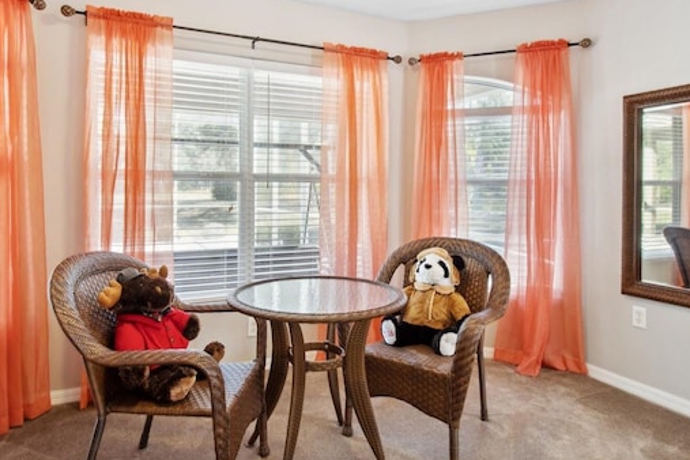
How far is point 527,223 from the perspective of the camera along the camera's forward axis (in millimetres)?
3064

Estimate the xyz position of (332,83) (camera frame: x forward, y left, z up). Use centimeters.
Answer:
(299, 8, 97)

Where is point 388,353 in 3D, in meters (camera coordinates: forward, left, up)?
(2.15, -0.20, -0.57)

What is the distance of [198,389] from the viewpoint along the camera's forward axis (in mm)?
1711

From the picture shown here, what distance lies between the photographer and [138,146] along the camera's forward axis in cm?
243

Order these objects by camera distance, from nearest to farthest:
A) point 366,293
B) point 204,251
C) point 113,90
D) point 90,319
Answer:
point 90,319 < point 366,293 < point 113,90 < point 204,251

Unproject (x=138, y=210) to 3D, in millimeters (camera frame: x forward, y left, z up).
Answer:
(2436, 1134, 109)

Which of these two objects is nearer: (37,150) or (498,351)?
(37,150)

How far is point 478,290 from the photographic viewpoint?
2404 mm

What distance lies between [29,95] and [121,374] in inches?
59.9

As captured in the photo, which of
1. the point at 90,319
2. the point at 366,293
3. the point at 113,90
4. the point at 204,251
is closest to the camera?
the point at 90,319

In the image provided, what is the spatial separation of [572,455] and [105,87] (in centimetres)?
291

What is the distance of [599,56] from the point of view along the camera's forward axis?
2911 millimetres

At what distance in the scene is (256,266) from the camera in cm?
299

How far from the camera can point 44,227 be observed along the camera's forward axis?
2.27m

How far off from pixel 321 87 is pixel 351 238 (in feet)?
3.37

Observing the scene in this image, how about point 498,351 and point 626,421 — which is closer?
point 626,421

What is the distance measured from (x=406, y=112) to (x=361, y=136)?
0.52 metres

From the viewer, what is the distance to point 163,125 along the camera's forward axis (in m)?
2.51

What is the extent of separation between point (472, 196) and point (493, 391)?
134 centimetres

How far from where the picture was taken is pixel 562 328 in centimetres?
309

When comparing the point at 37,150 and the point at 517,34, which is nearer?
the point at 37,150

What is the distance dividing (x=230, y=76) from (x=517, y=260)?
2252mm
